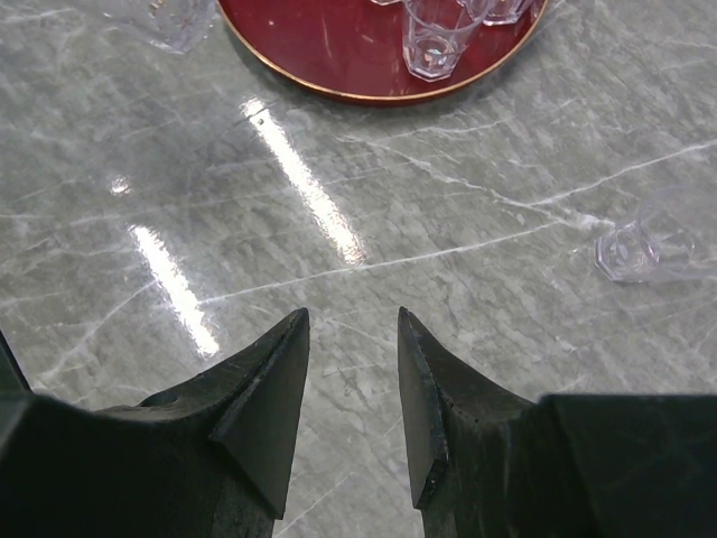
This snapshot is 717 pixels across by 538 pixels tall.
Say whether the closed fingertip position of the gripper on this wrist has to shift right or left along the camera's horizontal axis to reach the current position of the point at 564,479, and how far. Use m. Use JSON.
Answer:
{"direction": "right", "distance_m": 0.020}

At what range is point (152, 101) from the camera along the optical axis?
14.63 inches

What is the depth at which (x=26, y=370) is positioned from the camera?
0.327 metres

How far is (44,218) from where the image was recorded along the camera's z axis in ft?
1.149

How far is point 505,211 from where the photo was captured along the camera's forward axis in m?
0.359

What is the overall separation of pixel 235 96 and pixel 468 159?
0.204 meters

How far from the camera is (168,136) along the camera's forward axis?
36.6cm

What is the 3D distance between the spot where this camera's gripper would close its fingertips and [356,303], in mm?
193

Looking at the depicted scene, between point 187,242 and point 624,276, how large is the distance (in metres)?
0.348

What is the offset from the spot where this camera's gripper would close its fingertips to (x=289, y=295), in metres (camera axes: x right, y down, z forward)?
(-0.055, 0.004, 0.193)

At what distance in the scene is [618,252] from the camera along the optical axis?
352 mm

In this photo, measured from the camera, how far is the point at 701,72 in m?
0.389

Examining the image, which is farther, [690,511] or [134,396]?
[134,396]

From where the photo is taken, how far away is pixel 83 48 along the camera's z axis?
0.380 metres

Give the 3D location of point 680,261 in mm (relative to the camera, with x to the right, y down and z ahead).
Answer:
(254, -4, 354)

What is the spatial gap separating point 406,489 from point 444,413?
0.286 meters

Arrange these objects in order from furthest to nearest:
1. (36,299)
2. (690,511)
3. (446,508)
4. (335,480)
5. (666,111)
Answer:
(666,111) > (36,299) > (335,480) > (446,508) > (690,511)

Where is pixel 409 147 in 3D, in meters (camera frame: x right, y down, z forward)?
(0.035, -0.099, 0.368)

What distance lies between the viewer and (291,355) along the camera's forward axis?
120mm

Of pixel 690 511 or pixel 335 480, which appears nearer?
pixel 690 511

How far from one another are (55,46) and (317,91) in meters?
0.238

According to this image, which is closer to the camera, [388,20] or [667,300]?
[667,300]

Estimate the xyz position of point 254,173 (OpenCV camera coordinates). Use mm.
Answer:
(-92, -76, 361)

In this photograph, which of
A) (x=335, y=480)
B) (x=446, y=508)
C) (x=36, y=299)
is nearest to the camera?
(x=446, y=508)

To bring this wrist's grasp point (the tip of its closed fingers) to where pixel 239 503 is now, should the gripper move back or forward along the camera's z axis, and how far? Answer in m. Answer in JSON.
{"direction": "back", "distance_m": 0.074}

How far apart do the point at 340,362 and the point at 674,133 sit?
344mm

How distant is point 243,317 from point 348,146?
0.163m
